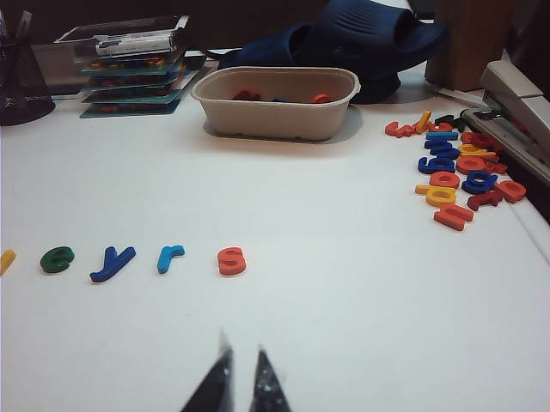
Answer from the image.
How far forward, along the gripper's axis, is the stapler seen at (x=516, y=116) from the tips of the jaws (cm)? ~30.6 cm
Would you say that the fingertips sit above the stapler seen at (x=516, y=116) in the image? no
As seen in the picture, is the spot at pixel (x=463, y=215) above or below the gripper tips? above
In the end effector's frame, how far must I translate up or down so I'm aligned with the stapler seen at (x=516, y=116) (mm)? down: 42 mm
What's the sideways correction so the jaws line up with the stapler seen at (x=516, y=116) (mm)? right: 228 mm
